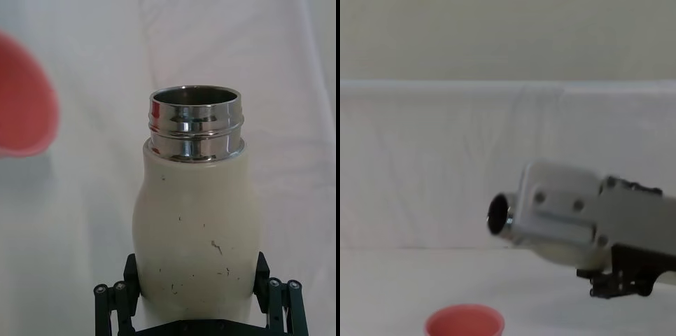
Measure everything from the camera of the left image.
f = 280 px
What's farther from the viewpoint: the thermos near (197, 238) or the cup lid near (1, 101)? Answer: The more distant is the cup lid.
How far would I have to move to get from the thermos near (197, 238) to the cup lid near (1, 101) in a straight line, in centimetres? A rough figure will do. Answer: Estimated: 15 centimetres.
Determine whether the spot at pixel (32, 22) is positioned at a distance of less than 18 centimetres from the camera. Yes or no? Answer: No
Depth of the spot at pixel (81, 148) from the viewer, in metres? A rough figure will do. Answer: Depth: 0.32 metres.
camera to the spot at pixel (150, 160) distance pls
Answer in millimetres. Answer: 121 millimetres or so.
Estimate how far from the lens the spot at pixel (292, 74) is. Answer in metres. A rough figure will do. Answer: Looks like 0.44 metres.
